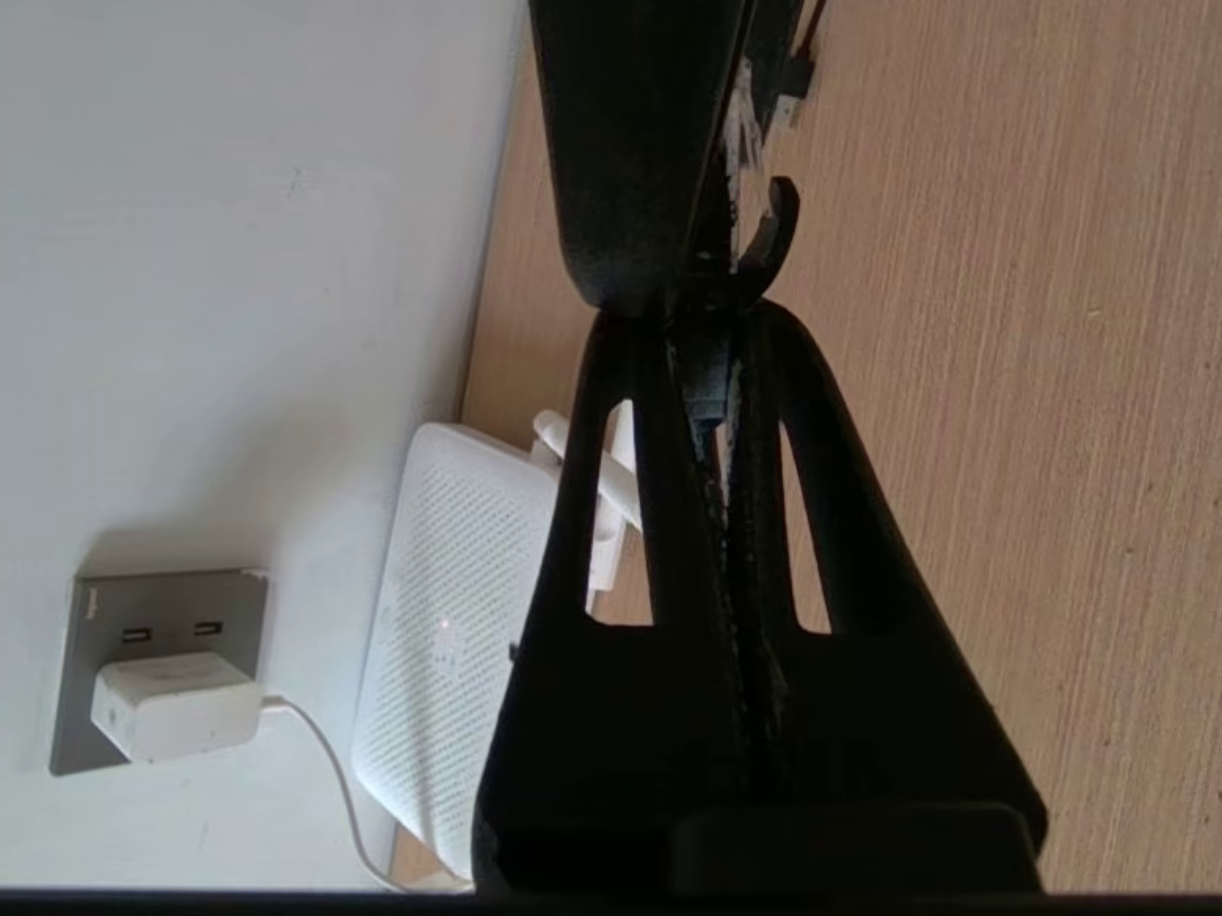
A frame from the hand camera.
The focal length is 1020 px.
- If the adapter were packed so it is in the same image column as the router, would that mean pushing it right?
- Yes.
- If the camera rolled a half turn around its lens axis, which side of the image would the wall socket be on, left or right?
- Right.
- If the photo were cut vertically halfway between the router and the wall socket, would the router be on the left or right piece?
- Right.
